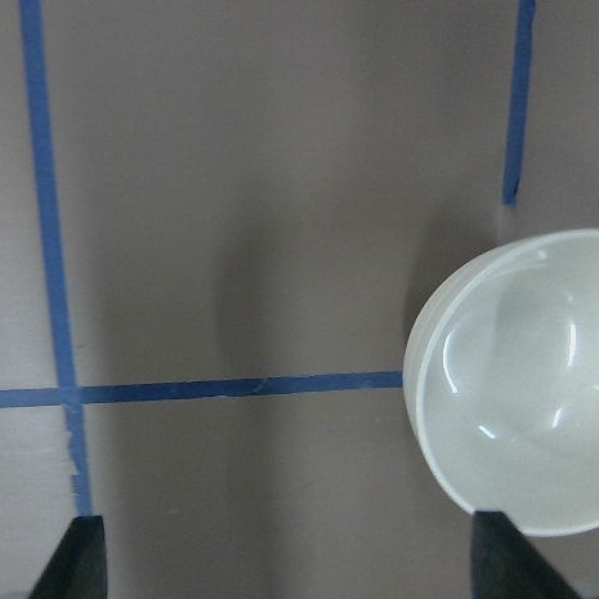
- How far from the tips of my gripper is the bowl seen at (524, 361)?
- 24.1 cm
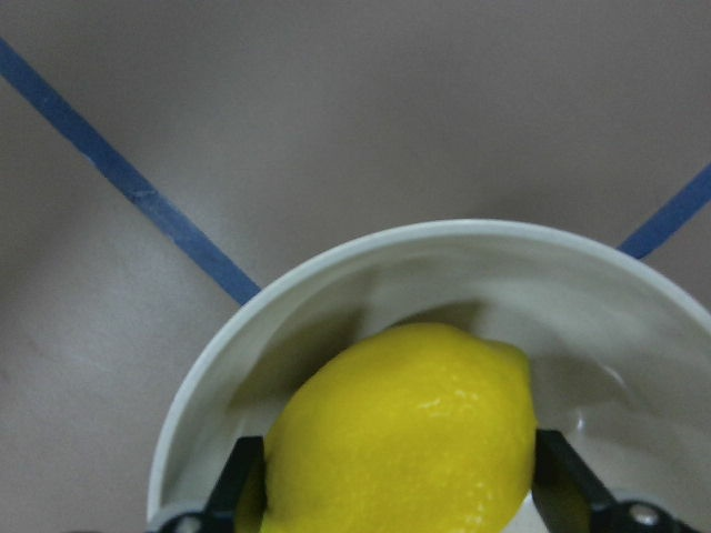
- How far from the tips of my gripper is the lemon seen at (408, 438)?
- 3.1 cm
